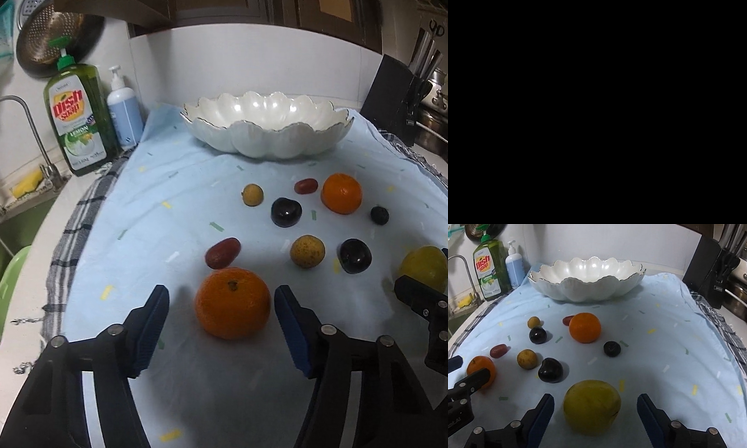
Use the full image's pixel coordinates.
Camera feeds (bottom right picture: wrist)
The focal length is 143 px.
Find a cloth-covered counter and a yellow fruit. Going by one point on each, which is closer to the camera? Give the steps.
Cloth-covered counter: pixel (674, 345), depth ~ 19.1 cm
Yellow fruit: pixel (592, 407), depth ~ 9.6 cm
Depths: 9.6 < 19.1
Closer: yellow fruit
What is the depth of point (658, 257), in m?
0.385
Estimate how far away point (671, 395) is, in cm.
13.9
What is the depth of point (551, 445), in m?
0.108
